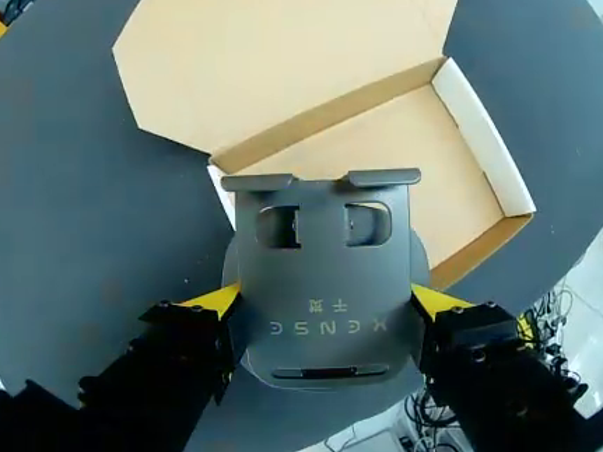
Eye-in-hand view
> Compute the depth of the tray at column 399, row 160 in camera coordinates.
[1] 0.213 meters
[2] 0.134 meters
1
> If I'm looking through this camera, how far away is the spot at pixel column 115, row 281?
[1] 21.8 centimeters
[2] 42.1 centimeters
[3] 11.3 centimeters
1
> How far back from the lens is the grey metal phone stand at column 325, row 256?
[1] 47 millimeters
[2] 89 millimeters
2
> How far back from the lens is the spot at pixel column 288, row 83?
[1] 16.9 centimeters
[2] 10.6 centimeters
1
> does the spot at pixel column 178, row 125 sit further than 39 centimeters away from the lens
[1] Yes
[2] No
2
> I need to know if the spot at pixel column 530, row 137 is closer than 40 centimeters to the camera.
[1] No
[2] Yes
2
